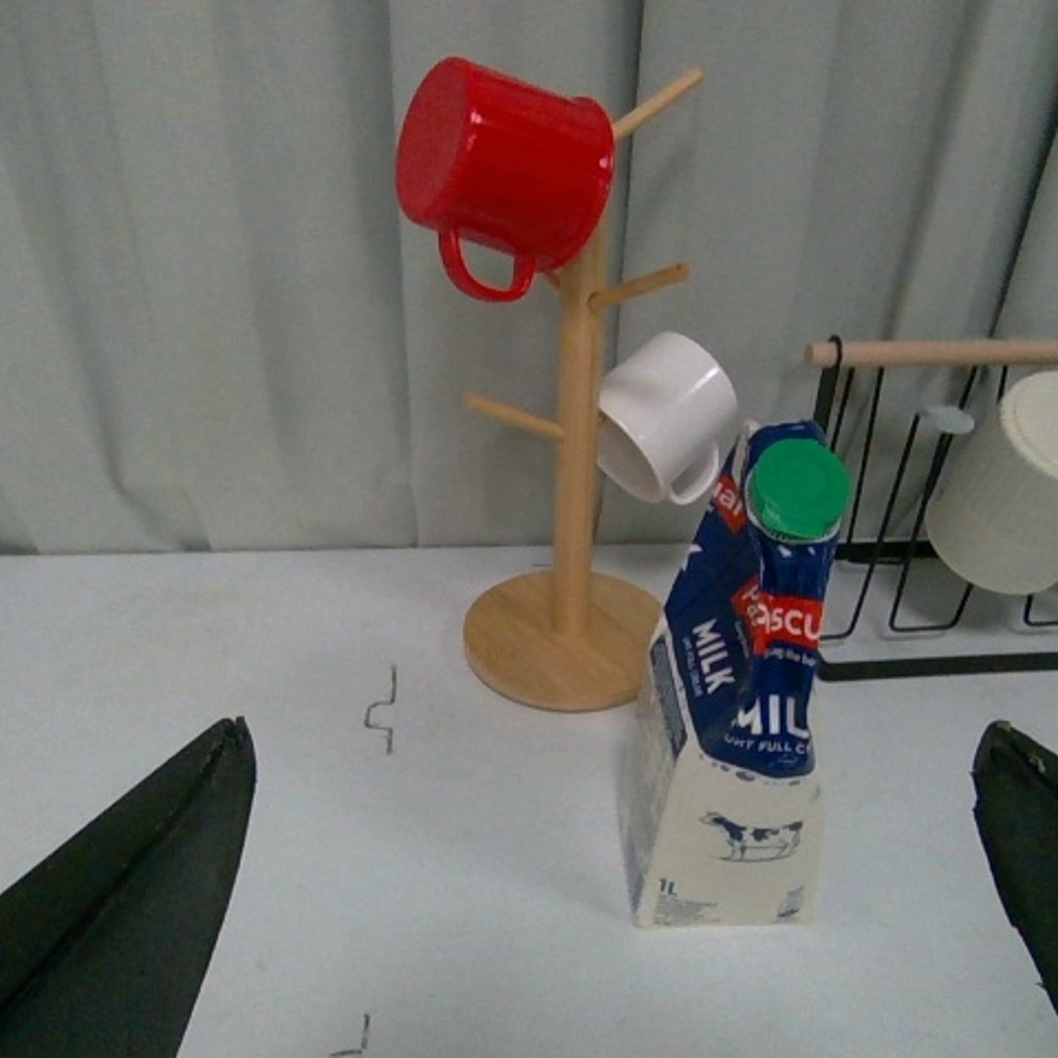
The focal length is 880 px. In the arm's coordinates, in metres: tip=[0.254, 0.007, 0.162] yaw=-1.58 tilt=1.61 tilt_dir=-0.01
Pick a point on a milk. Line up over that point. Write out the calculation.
Milk: at (739, 695)
Going straight down, the gripper lands: below the picture
Gap right in the picture ≈ 0.067 m
Gap up in the picture ≈ 0.154 m
Picture right, in the arm's axes = (cos(yaw), sin(yaw)) = (cos(-1.58), sin(-1.58)) = (-0.009, -1.000)
Picture up, in the arm's axes = (-sin(yaw), cos(yaw)) = (1.000, -0.009)
Move = gap right · picture right + gap up · picture up = 0.067 · (-0.009, -1.000) + 0.154 · (1.000, -0.009) = (0.153, -0.068) m
Goal = tip + move = (0.254, 0.007) + (0.153, -0.068) = (0.407, -0.061) m
Length of the move = √(0.153² + (-0.068)²) = 0.167 m
Lined up already (within 0.02 m)? 0.167 ≥ 0.02, so no
